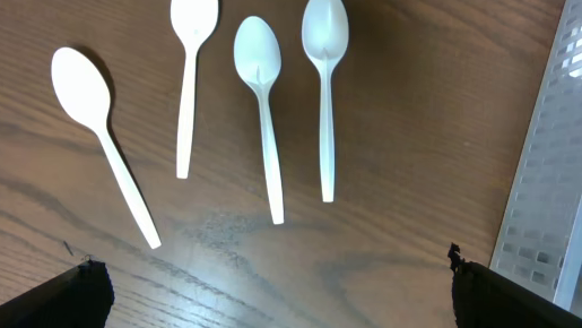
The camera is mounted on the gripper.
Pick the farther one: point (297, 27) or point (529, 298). The farther one is point (297, 27).
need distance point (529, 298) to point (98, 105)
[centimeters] About 29.2 centimeters apart.
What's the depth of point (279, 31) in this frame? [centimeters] It's 29.6 centimeters away.
